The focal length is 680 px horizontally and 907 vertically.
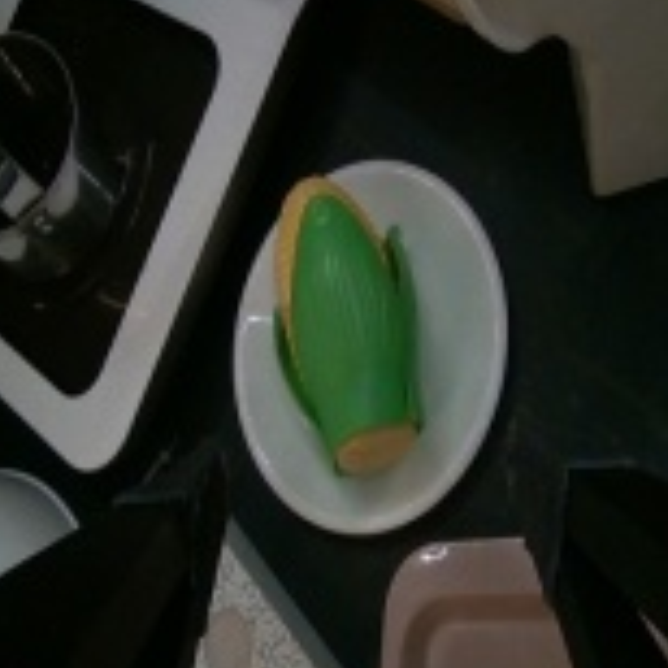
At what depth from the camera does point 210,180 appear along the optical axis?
251 millimetres

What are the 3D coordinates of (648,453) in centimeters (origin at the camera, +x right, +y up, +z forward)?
(9.6, -2.7, 20.7)

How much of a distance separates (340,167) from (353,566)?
115 millimetres

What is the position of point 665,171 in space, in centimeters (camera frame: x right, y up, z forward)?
(10.5, 3.8, 21.6)

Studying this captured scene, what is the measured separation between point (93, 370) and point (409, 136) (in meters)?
0.137

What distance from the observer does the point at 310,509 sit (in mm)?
237

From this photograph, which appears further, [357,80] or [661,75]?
[357,80]

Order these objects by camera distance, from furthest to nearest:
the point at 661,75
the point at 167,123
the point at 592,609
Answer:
the point at 167,123, the point at 661,75, the point at 592,609

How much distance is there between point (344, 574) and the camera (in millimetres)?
235

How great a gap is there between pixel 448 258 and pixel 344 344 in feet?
0.173

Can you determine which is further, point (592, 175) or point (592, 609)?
point (592, 175)

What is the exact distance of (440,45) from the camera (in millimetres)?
265

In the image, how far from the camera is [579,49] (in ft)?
0.543

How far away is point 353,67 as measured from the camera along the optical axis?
0.278m

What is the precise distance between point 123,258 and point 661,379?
0.191m

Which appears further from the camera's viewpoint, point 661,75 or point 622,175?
point 622,175

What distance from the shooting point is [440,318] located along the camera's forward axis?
0.235 metres

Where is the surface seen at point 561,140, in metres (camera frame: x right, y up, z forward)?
(0.079, 0.050, 0.238)

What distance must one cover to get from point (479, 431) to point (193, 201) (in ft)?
0.394

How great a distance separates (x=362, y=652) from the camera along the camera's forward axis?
0.227 metres

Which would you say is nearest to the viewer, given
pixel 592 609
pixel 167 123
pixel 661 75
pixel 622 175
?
pixel 592 609

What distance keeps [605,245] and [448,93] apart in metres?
0.073

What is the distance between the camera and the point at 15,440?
0.307 metres
